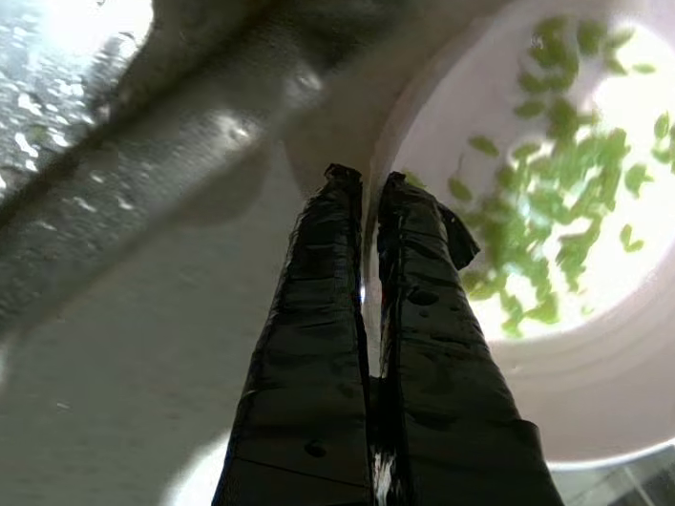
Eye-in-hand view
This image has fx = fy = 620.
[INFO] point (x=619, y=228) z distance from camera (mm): 177
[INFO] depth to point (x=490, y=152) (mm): 160
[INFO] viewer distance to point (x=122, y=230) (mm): 169
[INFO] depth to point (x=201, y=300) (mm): 179
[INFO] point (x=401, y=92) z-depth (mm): 169
